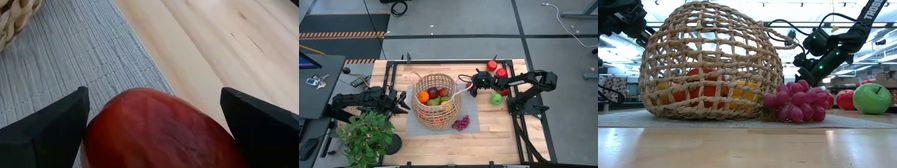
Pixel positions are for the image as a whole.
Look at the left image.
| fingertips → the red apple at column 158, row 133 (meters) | 0.032 |
